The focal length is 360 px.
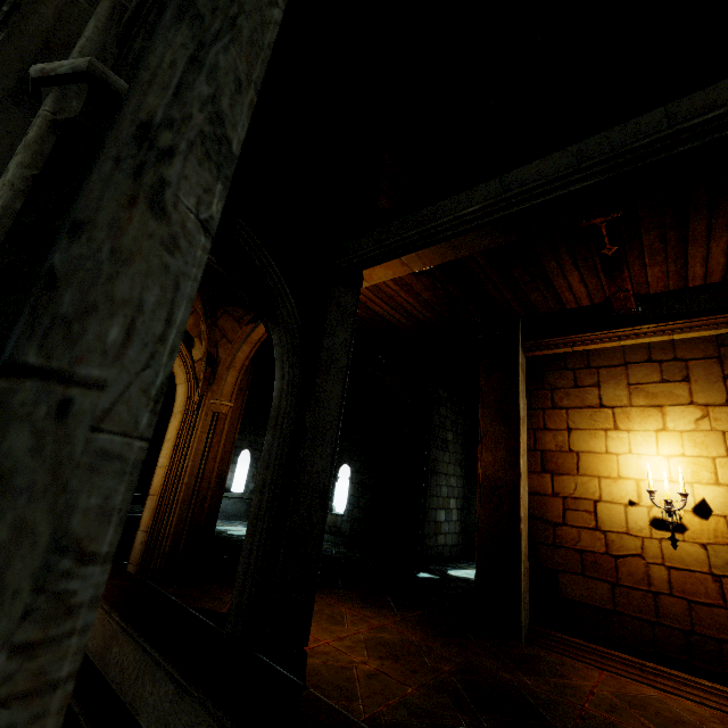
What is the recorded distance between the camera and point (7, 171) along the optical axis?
1.07 m

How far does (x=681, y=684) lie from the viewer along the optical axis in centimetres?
429

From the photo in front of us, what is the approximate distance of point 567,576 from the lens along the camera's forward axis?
17.7 ft

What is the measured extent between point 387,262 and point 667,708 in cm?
594

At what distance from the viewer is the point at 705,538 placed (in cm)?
464

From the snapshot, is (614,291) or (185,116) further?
(614,291)

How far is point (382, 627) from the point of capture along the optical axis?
5129mm

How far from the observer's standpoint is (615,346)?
5988mm

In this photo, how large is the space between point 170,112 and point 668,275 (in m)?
6.71

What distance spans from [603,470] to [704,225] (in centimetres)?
350

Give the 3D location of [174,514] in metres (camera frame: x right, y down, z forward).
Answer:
(-3.17, 2.52, 6.09)

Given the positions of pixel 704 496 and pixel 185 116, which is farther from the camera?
pixel 704 496

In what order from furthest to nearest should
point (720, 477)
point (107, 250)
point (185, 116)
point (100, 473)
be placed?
point (720, 477) > point (185, 116) > point (107, 250) > point (100, 473)

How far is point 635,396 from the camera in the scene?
560cm

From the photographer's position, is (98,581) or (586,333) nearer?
(98,581)

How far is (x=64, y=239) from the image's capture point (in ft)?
1.06

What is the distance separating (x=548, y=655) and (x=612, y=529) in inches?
75.8

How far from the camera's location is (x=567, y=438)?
19.7 ft

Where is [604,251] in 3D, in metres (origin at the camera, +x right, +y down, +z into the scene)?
(2.96, -1.38, 4.47)

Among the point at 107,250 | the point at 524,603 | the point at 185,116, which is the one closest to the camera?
the point at 107,250

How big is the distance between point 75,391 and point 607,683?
20.8 feet

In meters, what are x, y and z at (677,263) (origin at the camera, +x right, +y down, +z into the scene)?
(4.25, -1.37, 4.94)

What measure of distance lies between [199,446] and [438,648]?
4.79 meters
